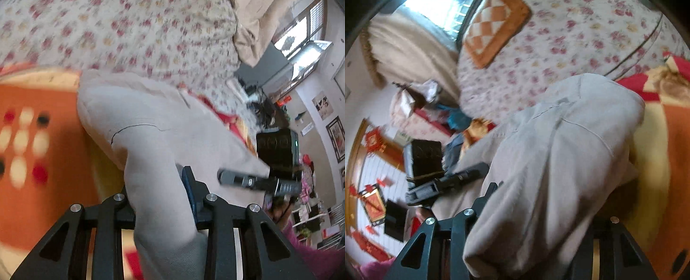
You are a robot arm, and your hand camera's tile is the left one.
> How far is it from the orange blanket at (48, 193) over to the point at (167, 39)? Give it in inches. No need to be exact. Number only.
21
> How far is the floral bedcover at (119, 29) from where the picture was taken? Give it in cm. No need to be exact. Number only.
30
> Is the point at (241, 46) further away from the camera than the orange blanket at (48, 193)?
yes
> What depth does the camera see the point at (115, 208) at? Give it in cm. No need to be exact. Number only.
7
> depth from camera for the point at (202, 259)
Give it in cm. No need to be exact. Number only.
5
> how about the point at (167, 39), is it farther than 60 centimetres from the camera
no
